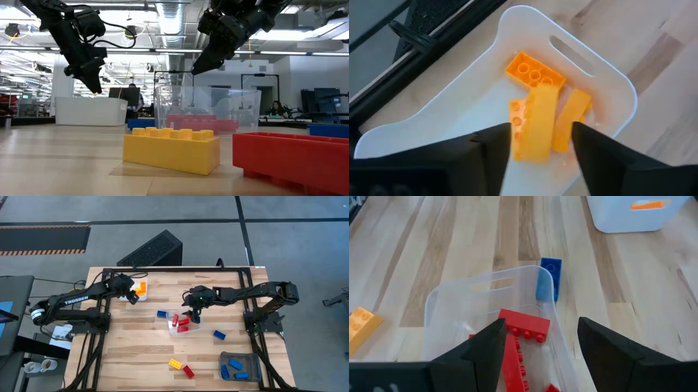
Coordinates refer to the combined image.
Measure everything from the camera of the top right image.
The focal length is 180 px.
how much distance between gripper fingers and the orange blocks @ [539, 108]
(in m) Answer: 0.071 m
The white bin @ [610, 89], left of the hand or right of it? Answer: right
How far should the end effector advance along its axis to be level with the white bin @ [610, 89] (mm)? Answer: 60 mm
